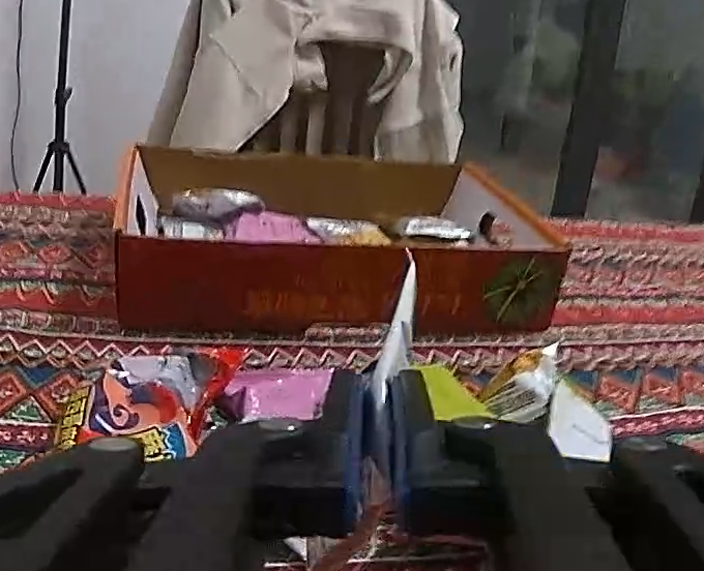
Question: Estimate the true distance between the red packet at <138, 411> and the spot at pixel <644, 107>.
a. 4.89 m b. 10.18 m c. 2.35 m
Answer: c. 2.35 m

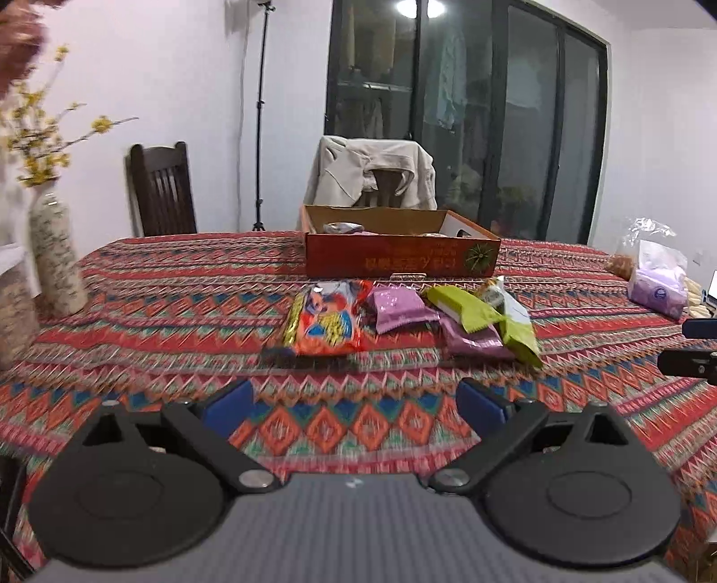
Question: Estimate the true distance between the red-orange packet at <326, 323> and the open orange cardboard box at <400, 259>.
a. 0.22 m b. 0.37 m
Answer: a. 0.22 m

